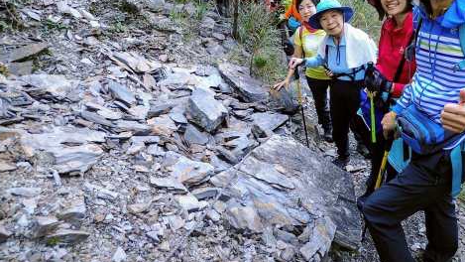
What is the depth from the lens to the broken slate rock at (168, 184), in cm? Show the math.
Edges: (149, 180), (186, 188)
Actual size parallel to the image plane ~ 27.3 cm
Apparent size = sqrt((186 - 149)**2 + (188 - 180)**2) = 38 px
Focal length ~ 380 px
Depth = focal length * actual size / apparent size = 380 * 27.3 / 38 = 273.0 cm
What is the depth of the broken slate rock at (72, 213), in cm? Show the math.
Edges: (59, 220), (84, 201)
Actual size parallel to the image plane ~ 18.2 cm
Apparent size = sqrt((84 - 59)**2 + (220 - 201)**2) = 31 px
Depth = focal length * actual size / apparent size = 380 * 18.2 / 31 = 223.1 cm
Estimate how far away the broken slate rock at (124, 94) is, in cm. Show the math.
Edges: (108, 86), (136, 102)
Actual size parallel to the image plane ~ 31.9 cm
Apparent size = sqrt((136 - 108)**2 + (102 - 86)**2) = 32 px
Depth = focal length * actual size / apparent size = 380 * 31.9 / 32 = 378.8 cm
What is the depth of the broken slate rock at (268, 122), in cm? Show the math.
Edges: (252, 118), (288, 118)
Actual size parallel to the image plane ~ 39.1 cm
Apparent size = 288 - 252 = 36 px
Depth = focal length * actual size / apparent size = 380 * 39.1 / 36 = 412.7 cm
